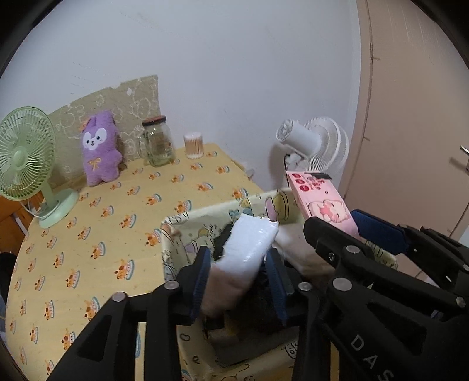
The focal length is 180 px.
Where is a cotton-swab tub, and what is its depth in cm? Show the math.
Position in the image: (193, 145)
Edges: (184, 147), (203, 144)
Apparent size = sqrt((203 - 184)^2 + (147 - 144)^2) = 19 px
Real size: about 5.6 cm
Depth = focal length * real size / apparent size = 180 * 5.6 / 19 = 53.1 cm
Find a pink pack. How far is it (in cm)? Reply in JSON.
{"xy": [319, 199], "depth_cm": 13.3}
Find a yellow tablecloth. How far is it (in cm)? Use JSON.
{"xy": [117, 228], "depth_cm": 29.3}
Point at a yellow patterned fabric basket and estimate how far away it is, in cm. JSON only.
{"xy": [205, 209], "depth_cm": 18.0}
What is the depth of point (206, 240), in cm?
18.6
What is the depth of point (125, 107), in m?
0.434
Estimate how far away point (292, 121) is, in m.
0.550
